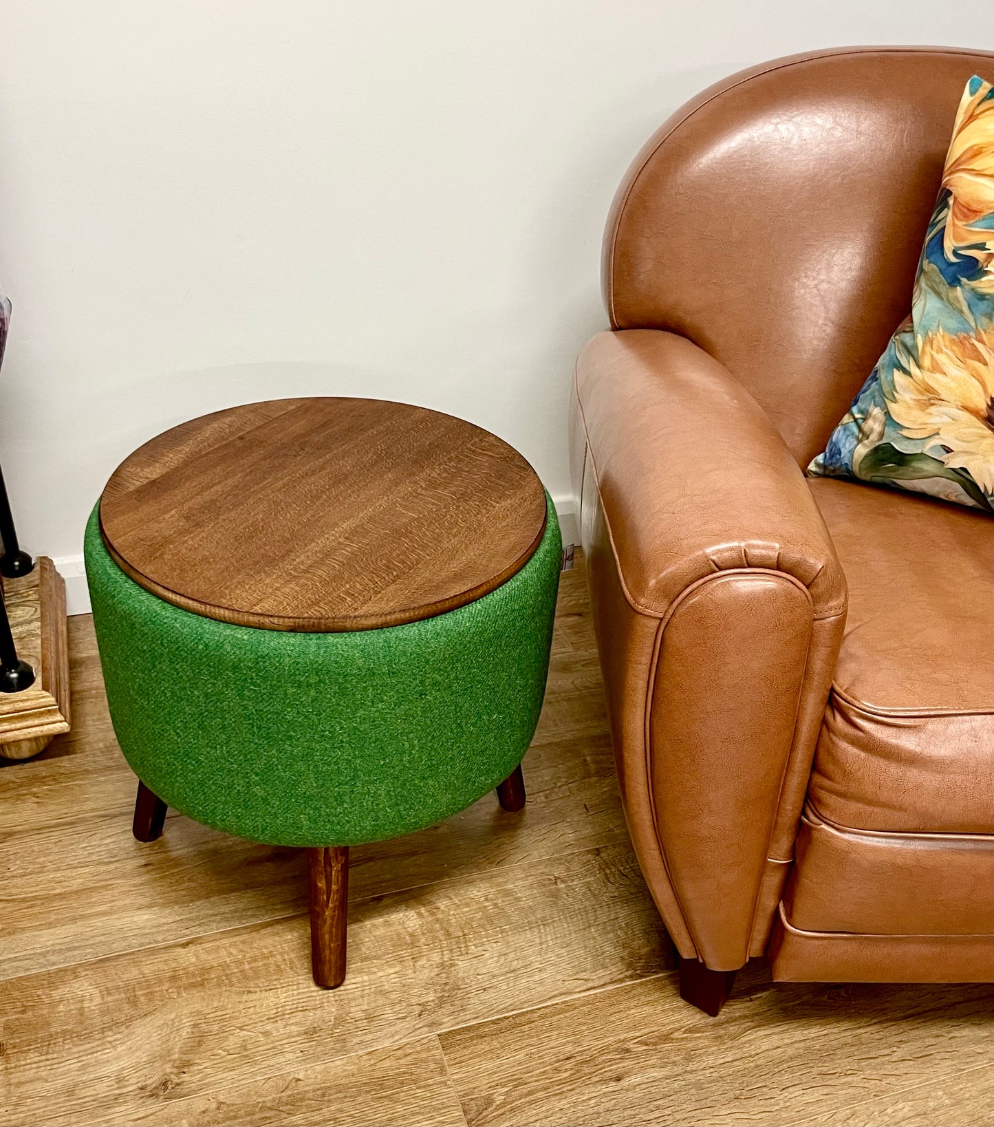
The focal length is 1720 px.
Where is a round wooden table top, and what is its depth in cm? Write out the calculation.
Pixel: (324, 513)
Endpoints: (100, 517), (543, 510)
Apparent size = sqrt((543 - 100)^2 + (517 - 510)^2) = 443 px
Physical size ≈ 40.7 cm
Depth = focal length * physical size / apparent size = 1720 * 40.7 / 443 = 158.0 cm
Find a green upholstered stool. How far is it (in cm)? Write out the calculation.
Pixel: (325, 625)
Endpoints: (316, 980), (370, 404)
Apparent size = sqrt((370 - 316)^2 + (980 - 404)^2) = 579 px
Physical size ≈ 51.3 cm
Depth = focal length * physical size / apparent size = 1720 * 51.3 / 579 = 152.4 cm
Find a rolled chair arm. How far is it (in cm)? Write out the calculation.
Pixel: (704, 627)
Endpoints: (667, 334), (739, 964)
Apparent size = sqrt((739 - 667)^2 + (964 - 334)^2) = 634 px
Physical size ≈ 53.6 cm
Depth = focal length * physical size / apparent size = 1720 * 53.6 / 634 = 145.4 cm
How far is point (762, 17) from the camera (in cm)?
201.9
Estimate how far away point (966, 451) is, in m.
1.65
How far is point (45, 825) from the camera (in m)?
1.80
